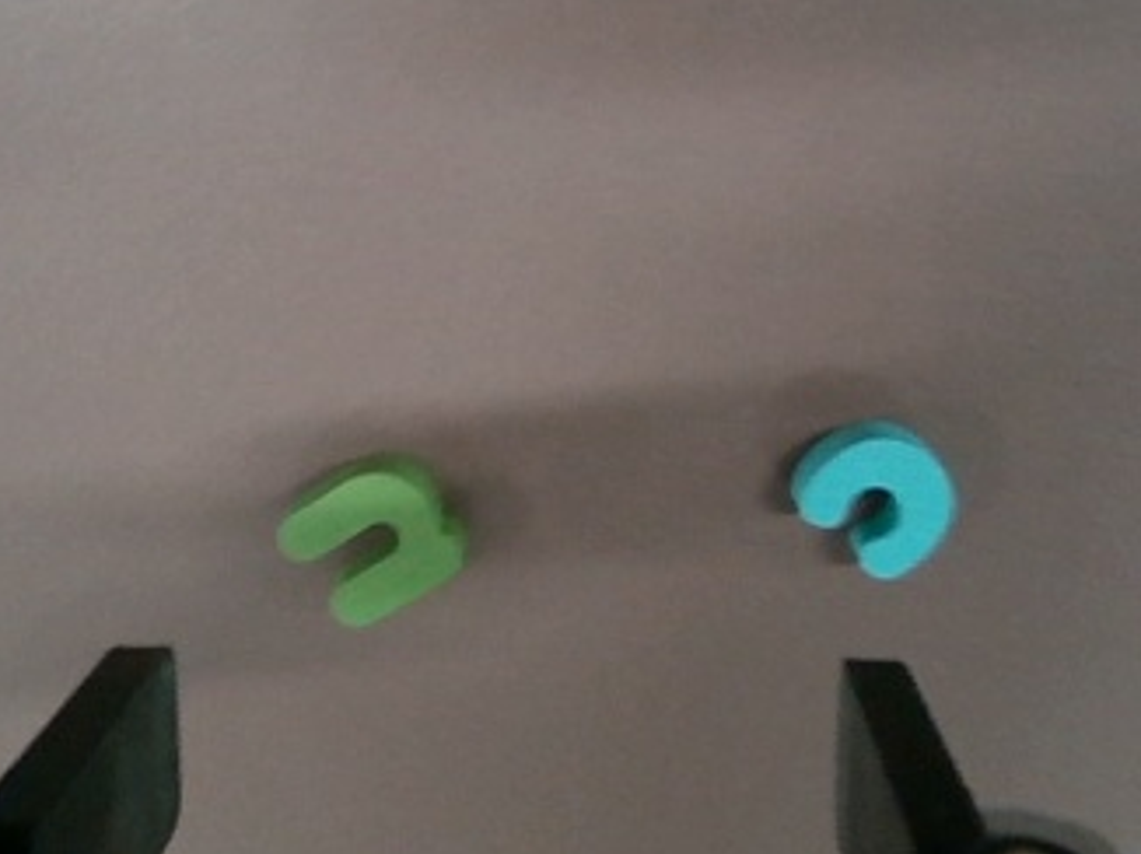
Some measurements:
The picture puts the green letter at (425,554) at a depth of twenty-two centimetres.
The teal letter at (880,505) is approximately three centimetres in width.
The real-world distance between the green letter at (425,554) and the teal letter at (880,505) is approximately eight centimetres.
